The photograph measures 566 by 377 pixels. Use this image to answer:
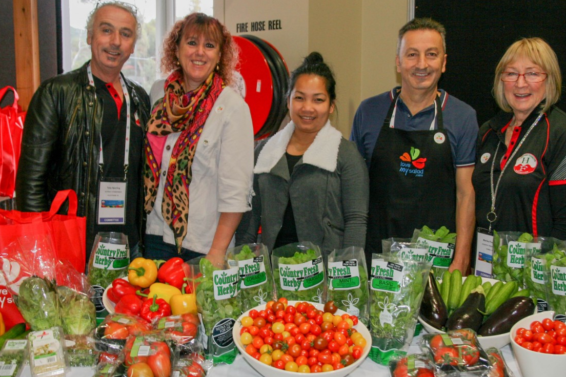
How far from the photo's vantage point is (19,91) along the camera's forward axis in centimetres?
466

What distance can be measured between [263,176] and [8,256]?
113cm

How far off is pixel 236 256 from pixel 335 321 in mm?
380

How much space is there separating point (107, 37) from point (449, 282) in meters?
1.84

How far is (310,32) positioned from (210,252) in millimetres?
1895

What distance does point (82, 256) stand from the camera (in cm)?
200

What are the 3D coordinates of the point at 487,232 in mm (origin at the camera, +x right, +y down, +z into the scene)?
(873, 187, 2231)

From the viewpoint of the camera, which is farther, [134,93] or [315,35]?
[315,35]

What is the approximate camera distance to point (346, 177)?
2400 millimetres

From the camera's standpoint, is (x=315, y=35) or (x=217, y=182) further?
(x=315, y=35)

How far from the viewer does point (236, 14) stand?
13.1 ft

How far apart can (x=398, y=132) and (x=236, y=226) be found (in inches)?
36.6

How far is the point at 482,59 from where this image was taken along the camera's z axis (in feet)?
11.8

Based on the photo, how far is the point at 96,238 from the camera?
1.91 meters

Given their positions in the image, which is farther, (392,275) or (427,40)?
(427,40)

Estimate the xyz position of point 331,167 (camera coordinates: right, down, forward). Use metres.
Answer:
(0.22, -0.10, 2.36)

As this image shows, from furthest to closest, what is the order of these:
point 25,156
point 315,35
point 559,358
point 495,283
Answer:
point 315,35 → point 25,156 → point 495,283 → point 559,358

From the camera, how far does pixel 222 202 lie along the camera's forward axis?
2347 millimetres

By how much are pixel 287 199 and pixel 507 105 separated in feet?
3.77

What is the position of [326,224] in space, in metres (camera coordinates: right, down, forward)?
(0.20, 0.17, 2.40)

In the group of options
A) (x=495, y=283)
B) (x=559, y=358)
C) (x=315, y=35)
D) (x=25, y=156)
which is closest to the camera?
(x=559, y=358)

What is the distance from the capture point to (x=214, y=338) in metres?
1.58

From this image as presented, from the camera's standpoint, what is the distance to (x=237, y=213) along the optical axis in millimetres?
2369
